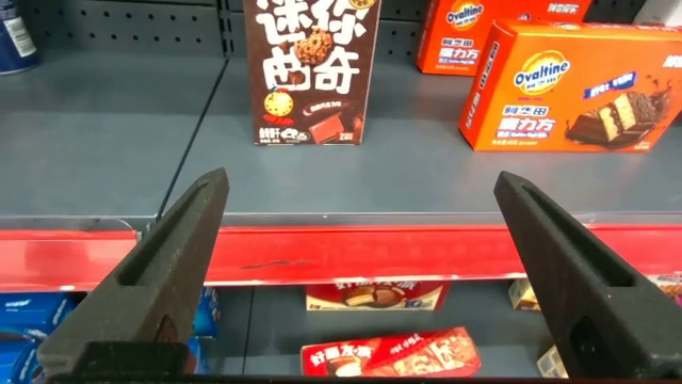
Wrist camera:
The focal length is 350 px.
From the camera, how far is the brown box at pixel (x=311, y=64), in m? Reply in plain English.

The camera sees the brown box at pixel (x=311, y=64) at a depth of 0.269 meters.

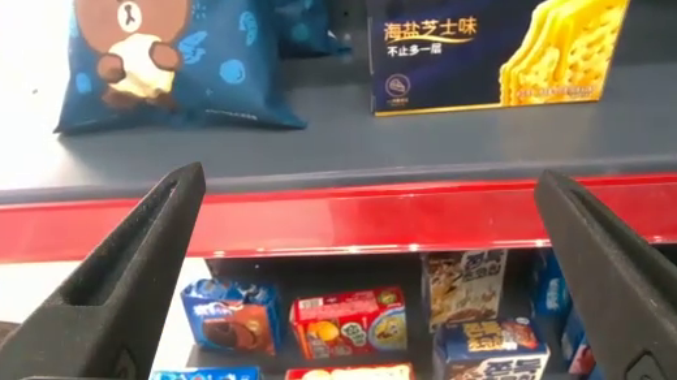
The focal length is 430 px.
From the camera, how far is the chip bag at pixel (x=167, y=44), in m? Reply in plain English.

The camera sees the chip bag at pixel (x=167, y=44) at a depth of 0.284 meters.

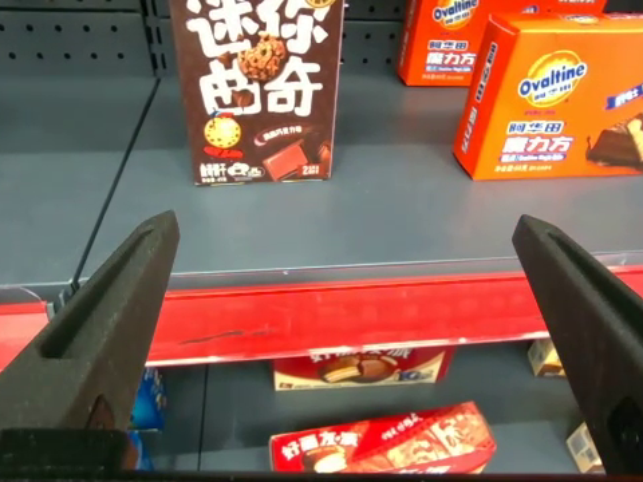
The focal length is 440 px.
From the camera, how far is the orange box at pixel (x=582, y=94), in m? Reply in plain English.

The camera sees the orange box at pixel (x=582, y=94) at a depth of 0.284 meters.

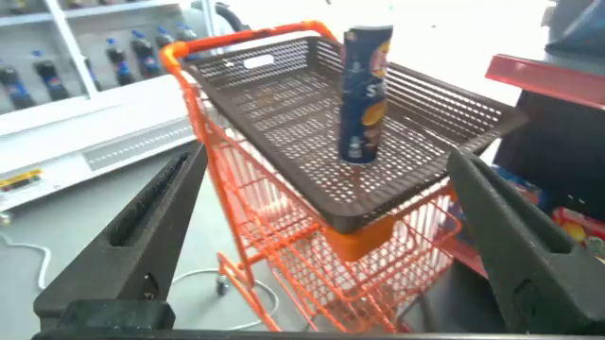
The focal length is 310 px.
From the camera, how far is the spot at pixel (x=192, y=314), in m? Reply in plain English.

The camera sees the spot at pixel (x=192, y=314) at a depth of 1.034 meters.

